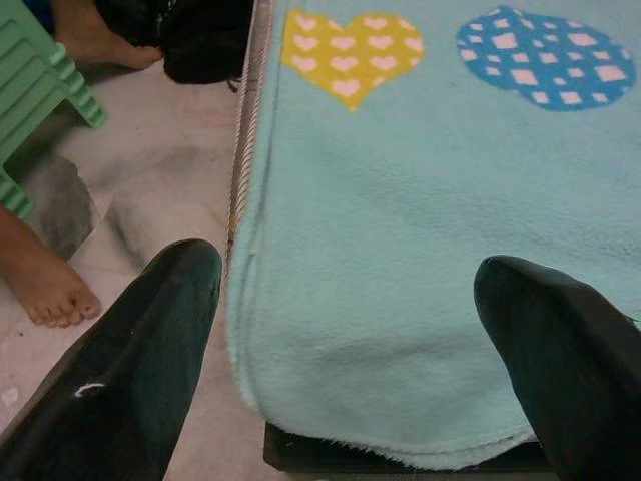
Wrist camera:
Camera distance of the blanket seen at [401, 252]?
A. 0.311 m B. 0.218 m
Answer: B
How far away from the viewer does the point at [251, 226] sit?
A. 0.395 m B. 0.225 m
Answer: B
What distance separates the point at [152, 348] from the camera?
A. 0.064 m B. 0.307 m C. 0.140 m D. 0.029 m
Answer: A
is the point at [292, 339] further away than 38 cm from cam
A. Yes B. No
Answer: B
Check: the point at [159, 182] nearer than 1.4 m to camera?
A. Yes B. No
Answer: A
